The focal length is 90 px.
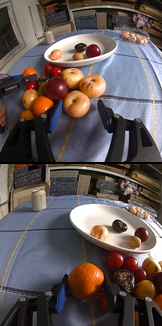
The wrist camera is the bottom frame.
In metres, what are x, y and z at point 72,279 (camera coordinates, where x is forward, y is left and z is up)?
(0.095, 0.010, -0.038)

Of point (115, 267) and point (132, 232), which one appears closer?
point (115, 267)

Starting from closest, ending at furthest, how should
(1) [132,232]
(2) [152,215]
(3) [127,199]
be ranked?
(1) [132,232] → (2) [152,215] → (3) [127,199]

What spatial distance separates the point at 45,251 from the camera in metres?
0.172

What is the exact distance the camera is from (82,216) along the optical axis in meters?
0.262

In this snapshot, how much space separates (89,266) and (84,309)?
0.203 feet

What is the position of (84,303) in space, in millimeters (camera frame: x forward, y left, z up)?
(106, -3, -80)

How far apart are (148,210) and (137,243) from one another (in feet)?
1.328

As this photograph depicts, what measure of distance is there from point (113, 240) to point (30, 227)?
233mm

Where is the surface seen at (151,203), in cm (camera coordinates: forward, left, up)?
(105.6, -116.6, 74.7)

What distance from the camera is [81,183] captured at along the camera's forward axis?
3.536ft

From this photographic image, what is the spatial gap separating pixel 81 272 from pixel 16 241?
0.191m

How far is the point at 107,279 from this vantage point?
0.097 m

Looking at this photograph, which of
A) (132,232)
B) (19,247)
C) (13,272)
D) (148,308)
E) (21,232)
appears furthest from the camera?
(132,232)

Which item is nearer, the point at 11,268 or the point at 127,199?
the point at 11,268

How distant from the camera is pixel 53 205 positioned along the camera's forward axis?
383 millimetres

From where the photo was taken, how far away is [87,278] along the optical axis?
0.091 m

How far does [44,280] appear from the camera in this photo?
126 mm

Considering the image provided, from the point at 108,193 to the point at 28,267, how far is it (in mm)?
1371

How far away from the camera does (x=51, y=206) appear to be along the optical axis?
36.7 cm

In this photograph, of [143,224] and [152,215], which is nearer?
[143,224]

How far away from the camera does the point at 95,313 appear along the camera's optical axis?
3.73 inches

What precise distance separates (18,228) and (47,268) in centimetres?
18.0
